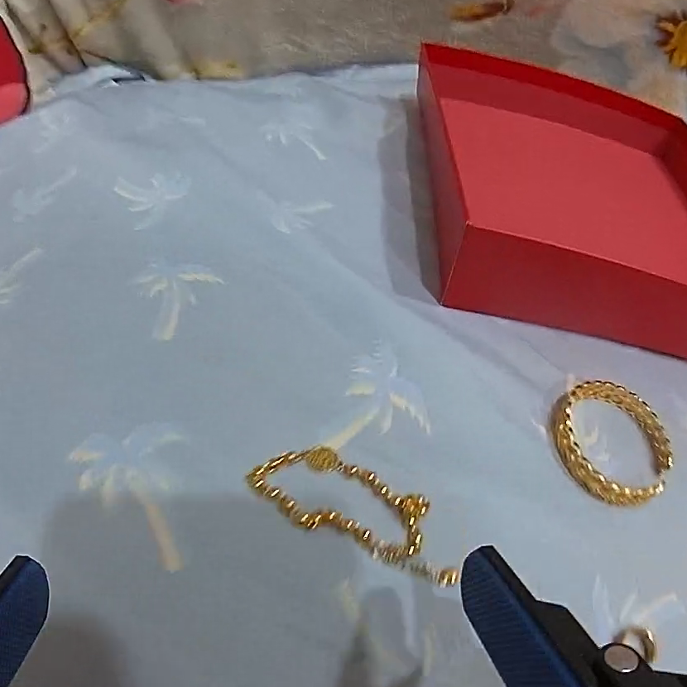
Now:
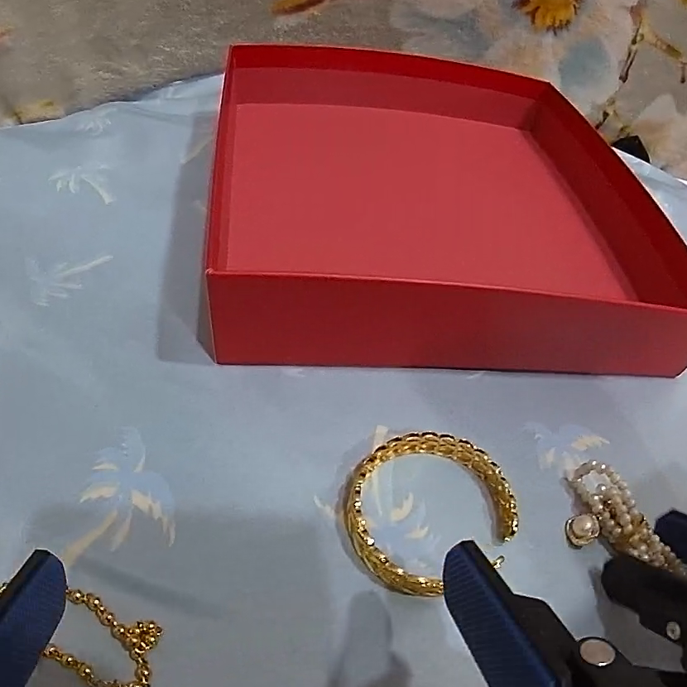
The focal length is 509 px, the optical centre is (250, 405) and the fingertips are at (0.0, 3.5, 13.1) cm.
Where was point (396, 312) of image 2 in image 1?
[594, 285]
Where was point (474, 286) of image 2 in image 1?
[653, 275]
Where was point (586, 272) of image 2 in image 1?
out of view
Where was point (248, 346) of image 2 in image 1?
[472, 293]
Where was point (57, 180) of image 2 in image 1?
[267, 132]
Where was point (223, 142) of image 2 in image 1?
[430, 125]
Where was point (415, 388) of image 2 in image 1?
[591, 350]
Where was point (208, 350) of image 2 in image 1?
[433, 292]
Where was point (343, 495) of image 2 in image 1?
[551, 419]
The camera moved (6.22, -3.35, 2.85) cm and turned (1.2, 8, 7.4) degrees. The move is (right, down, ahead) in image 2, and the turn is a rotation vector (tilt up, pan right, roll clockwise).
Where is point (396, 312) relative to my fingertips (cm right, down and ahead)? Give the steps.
Same point in image 1: (594, 285)
Lens distortion: too large to triangulate
Estimated depth ≈ 16.8 cm
Right of the camera ≈ 5.0 cm
Down from the camera ≈ -3.2 cm
From the fingertips = (right, down, depth) - fingertips = (5.0, -3.2, 16.8) - (0.0, 3.5, 13.1) = (5.0, -6.7, 3.7) cm
Between the fingers? no
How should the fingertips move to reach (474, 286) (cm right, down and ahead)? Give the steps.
Same point in image 1: (653, 275)
Lens distortion: too large to triangulate
Estimated depth ≈ 15.6 cm
Right of the camera ≈ 7.5 cm
Down from the camera ≈ -4.0 cm
From the fingertips = (right, down, depth) - fingertips = (7.5, -4.0, 15.6) - (0.0, 3.5, 13.1) = (7.5, -7.5, 2.5) cm
Between the fingers? no
